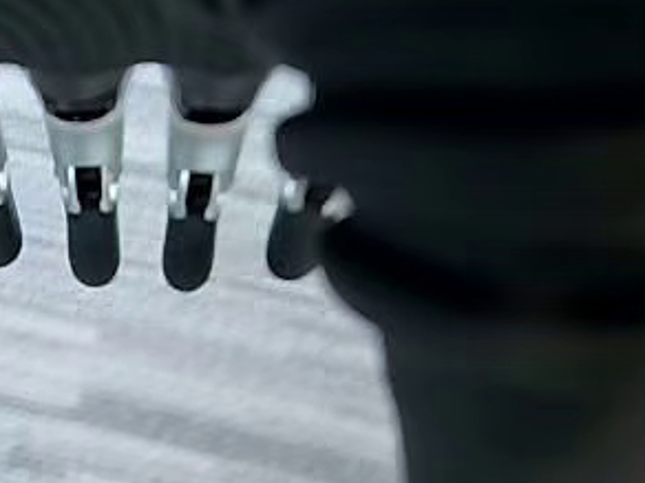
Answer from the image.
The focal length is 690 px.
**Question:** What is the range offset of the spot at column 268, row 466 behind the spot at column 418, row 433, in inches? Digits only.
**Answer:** 20

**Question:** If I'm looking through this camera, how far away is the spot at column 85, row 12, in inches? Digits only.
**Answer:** 3

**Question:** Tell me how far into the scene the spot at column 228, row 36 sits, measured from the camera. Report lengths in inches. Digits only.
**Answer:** 3

